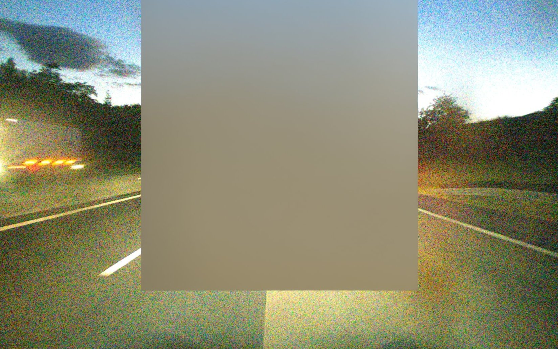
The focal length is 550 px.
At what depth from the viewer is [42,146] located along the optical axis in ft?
143

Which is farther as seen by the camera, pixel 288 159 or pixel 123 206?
pixel 288 159

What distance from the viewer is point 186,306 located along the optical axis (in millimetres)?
5867

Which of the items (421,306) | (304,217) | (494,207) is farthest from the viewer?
(494,207)

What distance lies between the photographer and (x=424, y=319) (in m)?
5.50

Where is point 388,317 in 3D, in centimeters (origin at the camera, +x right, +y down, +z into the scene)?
(112, 140, 560)

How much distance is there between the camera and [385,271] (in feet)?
26.2

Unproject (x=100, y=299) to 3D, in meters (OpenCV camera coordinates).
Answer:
(-1.98, 1.32, 6.11)

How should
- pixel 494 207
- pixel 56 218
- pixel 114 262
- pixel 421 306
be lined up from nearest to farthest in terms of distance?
pixel 421 306 → pixel 114 262 → pixel 56 218 → pixel 494 207

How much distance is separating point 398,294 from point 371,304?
584mm

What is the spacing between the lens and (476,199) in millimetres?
23294

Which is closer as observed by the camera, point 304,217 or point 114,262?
point 114,262

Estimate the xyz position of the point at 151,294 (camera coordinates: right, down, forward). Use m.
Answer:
(-1.47, 1.32, 6.35)

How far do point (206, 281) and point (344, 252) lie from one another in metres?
3.21

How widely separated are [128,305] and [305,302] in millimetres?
1921

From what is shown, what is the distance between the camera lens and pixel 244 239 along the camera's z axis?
11.0m

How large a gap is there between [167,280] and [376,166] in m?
10.2

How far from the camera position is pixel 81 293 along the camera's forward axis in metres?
6.40

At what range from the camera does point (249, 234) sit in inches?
468

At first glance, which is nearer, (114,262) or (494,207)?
(114,262)

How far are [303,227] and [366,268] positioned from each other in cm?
511

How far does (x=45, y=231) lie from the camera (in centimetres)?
1175

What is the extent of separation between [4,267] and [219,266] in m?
3.04
